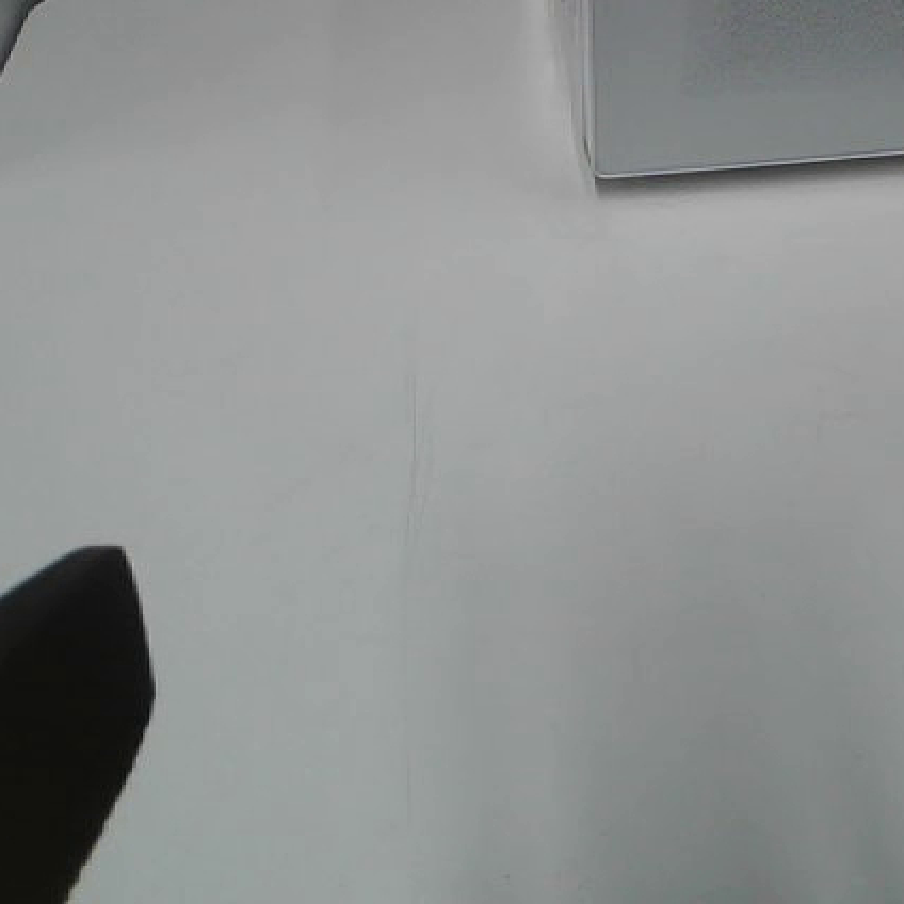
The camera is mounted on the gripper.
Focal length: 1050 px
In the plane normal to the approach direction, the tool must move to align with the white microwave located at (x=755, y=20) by 0.089 meters to the right and 0.040 meters up.
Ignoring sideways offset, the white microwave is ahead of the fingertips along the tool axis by 0.403 meters.
